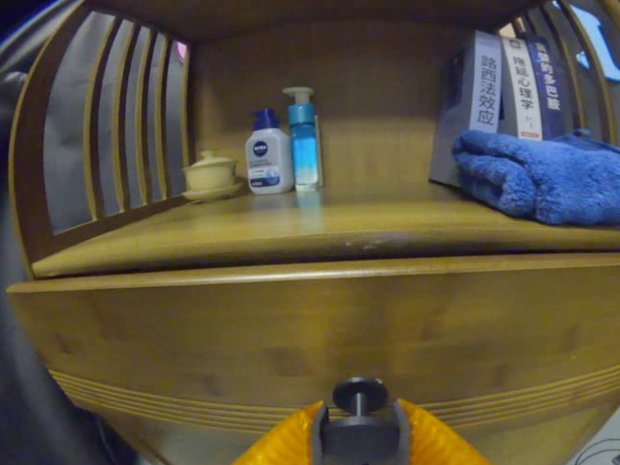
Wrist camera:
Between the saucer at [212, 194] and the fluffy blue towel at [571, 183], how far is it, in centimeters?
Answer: 40.6
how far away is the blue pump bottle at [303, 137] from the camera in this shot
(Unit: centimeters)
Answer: 43.1
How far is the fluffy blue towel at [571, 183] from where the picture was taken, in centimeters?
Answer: 13.5
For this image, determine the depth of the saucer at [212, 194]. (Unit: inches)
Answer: 16.8
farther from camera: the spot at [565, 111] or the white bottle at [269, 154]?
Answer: white bottle at [269, 154]
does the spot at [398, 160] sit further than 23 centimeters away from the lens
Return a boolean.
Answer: True
